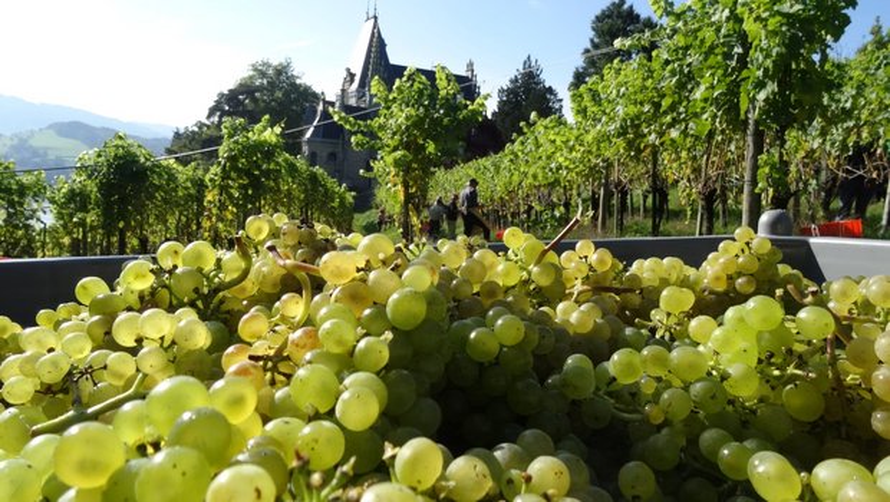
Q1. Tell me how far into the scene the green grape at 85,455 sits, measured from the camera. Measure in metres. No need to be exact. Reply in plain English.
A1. The green grape at 85,455 sits 0.18 metres from the camera.

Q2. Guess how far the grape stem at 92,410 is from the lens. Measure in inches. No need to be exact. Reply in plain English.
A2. The grape stem at 92,410 has a depth from the camera of 7 inches.

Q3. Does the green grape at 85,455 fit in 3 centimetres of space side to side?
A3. Yep

